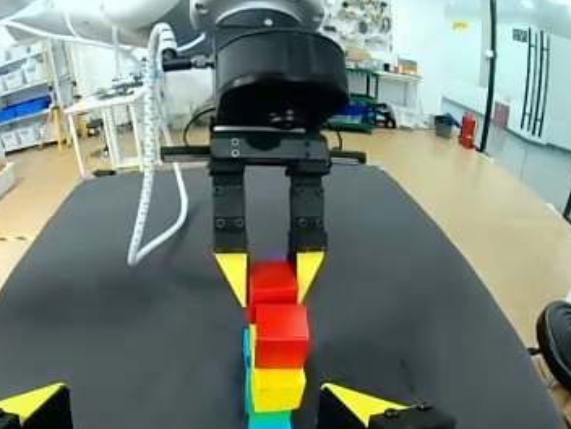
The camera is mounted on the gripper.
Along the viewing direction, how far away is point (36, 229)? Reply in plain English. Roughly 1.91 metres.
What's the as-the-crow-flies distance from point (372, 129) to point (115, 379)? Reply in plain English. Around 4.26 metres, point to point.
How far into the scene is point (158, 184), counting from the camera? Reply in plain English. 0.64 metres or so.
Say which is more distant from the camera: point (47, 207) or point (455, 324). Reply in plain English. Point (47, 207) is farther.
